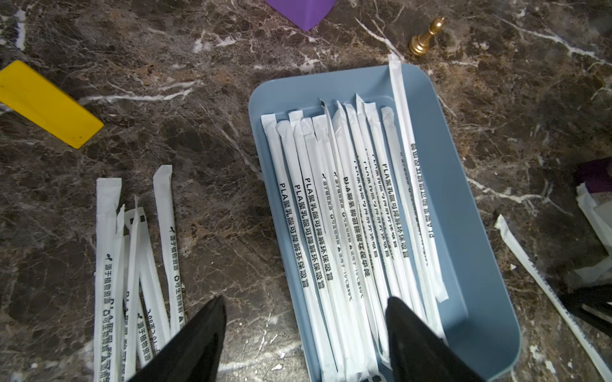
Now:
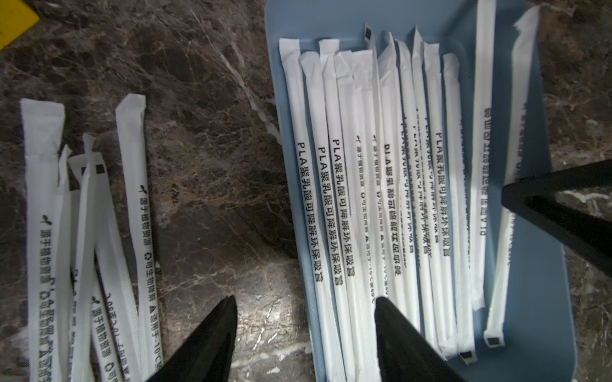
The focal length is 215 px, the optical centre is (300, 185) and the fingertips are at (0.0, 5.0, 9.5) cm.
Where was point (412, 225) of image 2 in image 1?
[374, 235]
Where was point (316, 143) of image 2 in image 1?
[293, 182]
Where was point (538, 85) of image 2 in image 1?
[443, 124]
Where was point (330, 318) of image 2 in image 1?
[318, 317]
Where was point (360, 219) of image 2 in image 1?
[332, 235]
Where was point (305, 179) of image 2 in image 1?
[288, 209]
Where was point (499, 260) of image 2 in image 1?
[449, 256]
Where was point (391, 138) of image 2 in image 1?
[348, 172]
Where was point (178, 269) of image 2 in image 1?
[198, 287]
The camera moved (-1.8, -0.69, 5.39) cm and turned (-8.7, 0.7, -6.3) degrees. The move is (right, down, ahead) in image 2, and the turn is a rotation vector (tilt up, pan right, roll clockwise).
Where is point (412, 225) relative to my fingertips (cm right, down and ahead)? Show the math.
Match in image 1: (374, 235)
Lens distortion: small
Without the rotation = (374, 235) rotated by (8.7, -0.7, 6.3) degrees = (365, 209)
Shift in x = 365 - 412 = -47 px
Pixels from centre = 365 - 300 = 65 px
Depth = (focal length * move right - pixels from centre * move ahead) / shift = (215 * (-1.8) - 65 * 5.39) / (-47) = (-387 - 350.35) / (-47) = -737.35 / (-47) = 15.7 cm
Right of the camera: about 8.2 cm
Down from the camera: about 2.7 cm
Offset = (right, down, depth) - fingertips = (8.2, 2.7, 15.7) - (0.0, 5.0, 9.5) = (8.2, -2.3, 6.2) cm
Between the fingers? no
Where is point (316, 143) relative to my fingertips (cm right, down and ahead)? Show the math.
Match in image 1: (293, 182)
Lens distortion: small
Without the rotation = (293, 182) rotated by (8.7, -0.7, 6.3) degrees = (292, 148)
Shift in x = 292 - 316 = -24 px
Pixels from centre = 292 - 300 = -8 px
Depth = (focal length * move right - pixels from centre * move ahead) / shift = (215 * (-1.8) - (-8) * 5.39) / (-24) = (-387 - (-43.12)) / (-24) = -343.88 / (-24) = 14.3 cm
Right of the camera: about 1.0 cm
Down from the camera: about -2.6 cm
Offset = (right, down, depth) - fingertips = (1.0, -2.6, 14.3) - (0.0, 5.0, 9.5) = (1.0, -7.6, 4.8) cm
Between the fingers? no
